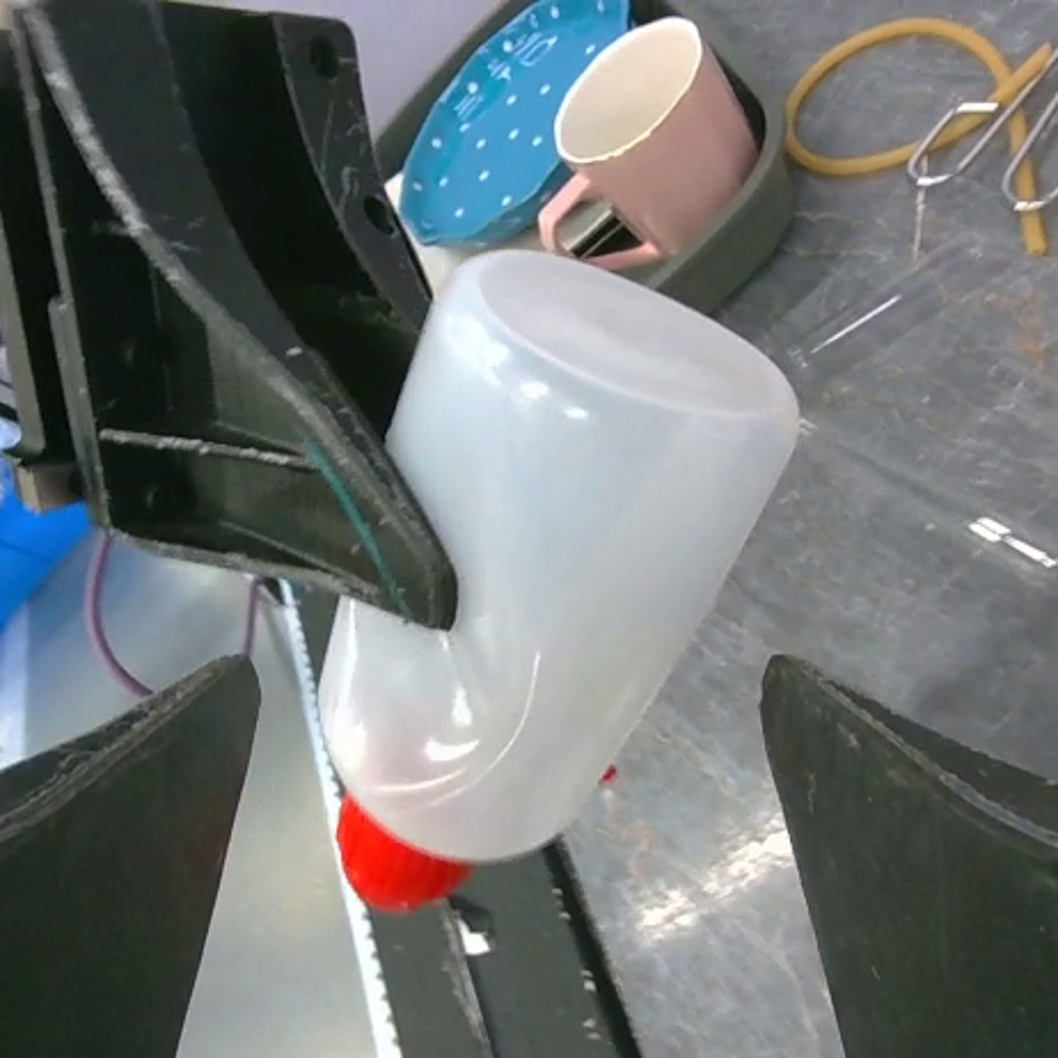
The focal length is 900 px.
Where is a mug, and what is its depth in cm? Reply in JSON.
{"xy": [653, 138], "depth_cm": 41.1}
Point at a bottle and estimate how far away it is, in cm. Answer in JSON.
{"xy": [594, 440], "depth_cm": 12.4}
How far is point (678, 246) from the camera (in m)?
0.472
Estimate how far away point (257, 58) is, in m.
0.179
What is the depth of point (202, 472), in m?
0.181
